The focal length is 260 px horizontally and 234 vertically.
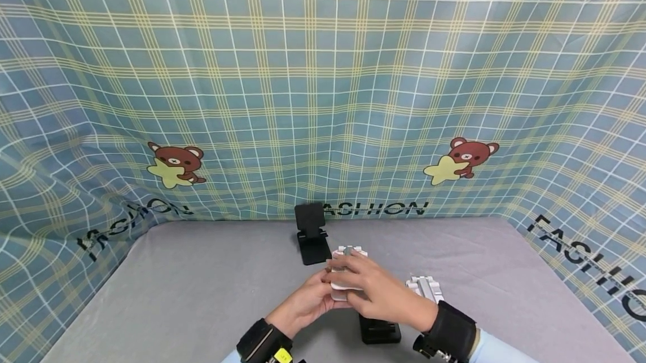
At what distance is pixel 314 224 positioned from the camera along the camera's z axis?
64.2 cm

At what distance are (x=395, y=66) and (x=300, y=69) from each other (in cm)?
17.0

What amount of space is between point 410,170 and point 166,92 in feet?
1.673

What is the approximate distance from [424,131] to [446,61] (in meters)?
0.148

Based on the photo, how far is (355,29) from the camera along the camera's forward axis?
40.4 centimetres

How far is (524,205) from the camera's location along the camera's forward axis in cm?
70.4

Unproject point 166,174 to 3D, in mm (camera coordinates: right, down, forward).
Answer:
(-344, -16, 590)

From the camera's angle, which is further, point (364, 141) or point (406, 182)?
point (406, 182)

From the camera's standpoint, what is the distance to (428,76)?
456 millimetres

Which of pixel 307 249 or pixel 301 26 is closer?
pixel 301 26

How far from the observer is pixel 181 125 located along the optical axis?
0.488 m

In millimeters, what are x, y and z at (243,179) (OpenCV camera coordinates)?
(-182, -6, 612)

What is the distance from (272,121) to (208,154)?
0.521ft

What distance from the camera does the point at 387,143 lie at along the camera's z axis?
54.7 cm

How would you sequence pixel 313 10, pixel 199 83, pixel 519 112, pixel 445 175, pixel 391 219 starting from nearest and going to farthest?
pixel 313 10 → pixel 199 83 → pixel 519 112 → pixel 445 175 → pixel 391 219

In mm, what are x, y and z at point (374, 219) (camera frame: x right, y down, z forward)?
(152, 123, 779)

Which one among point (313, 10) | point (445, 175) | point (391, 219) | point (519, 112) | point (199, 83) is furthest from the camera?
point (391, 219)

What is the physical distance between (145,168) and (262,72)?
14.71 inches

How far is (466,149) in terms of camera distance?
570 millimetres

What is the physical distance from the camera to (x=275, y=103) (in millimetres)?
478

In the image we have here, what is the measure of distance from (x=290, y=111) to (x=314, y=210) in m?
0.262

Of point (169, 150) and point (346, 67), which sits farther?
point (169, 150)

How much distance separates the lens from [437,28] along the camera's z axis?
0.419 meters
